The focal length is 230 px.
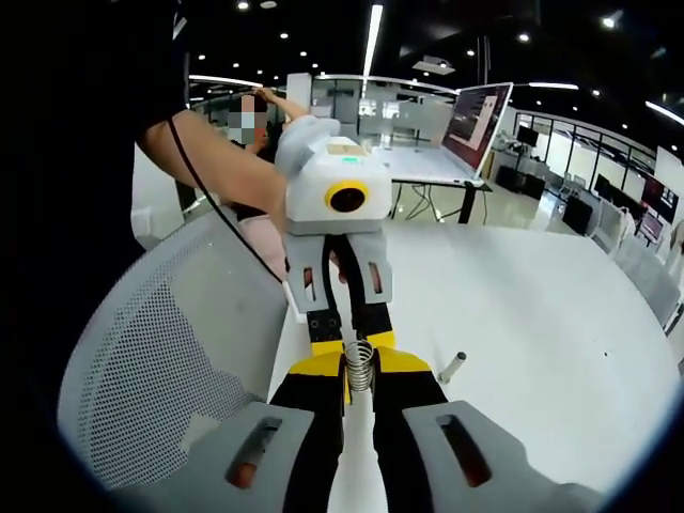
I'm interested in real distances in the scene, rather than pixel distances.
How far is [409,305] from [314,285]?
22.1cm

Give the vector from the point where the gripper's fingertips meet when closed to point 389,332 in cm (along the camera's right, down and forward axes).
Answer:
(2.3, -0.6, 2.6)

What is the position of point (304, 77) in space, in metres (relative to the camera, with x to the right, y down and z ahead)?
(-1.084, -4.071, 3.999)

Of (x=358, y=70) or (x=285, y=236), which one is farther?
(x=358, y=70)

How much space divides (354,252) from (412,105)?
17.180 feet

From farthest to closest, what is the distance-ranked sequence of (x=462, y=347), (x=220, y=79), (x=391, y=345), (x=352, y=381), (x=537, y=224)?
(x=220, y=79) > (x=537, y=224) > (x=462, y=347) > (x=391, y=345) > (x=352, y=381)

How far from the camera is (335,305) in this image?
0.154 metres

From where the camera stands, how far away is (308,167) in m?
0.125

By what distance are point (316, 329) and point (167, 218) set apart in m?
2.379

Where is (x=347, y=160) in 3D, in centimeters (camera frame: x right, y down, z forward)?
(-0.2, -5.4, 12.5)

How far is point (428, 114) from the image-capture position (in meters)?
4.079

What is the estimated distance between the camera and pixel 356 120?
4.437 meters

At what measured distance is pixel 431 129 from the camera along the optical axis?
13.762ft

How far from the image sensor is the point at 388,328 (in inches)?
6.01

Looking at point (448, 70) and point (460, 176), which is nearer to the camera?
point (460, 176)

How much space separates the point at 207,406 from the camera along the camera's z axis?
153 mm

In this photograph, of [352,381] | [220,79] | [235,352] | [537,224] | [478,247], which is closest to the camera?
[352,381]

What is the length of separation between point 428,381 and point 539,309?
0.409 meters

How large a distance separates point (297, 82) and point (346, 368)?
227.66 inches

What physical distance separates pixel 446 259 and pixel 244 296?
1.242 feet

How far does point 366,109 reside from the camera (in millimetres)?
4291

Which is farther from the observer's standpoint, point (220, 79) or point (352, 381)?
point (220, 79)

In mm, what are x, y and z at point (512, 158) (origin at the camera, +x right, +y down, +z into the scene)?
(3340, -1960, 3507)

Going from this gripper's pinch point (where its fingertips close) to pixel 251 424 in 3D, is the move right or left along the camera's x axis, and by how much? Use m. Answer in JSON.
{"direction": "left", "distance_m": 0.032}

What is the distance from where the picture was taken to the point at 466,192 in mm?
642

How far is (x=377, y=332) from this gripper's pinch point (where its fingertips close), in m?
0.030

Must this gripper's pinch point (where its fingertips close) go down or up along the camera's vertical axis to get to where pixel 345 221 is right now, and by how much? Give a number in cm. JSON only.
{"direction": "up", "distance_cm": 8.4}
